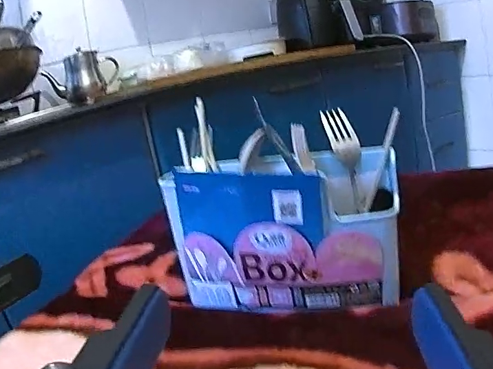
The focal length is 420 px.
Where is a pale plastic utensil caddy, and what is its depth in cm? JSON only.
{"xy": [365, 235], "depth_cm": 30.4}
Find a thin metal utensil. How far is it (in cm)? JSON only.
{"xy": [389, 139], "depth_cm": 33.9}
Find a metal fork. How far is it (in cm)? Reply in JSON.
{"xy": [343, 139], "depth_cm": 35.2}
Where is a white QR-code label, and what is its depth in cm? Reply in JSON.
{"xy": [286, 200], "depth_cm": 30.2}
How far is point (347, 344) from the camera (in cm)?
27.5
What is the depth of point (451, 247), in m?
0.38
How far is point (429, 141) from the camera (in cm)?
139.8
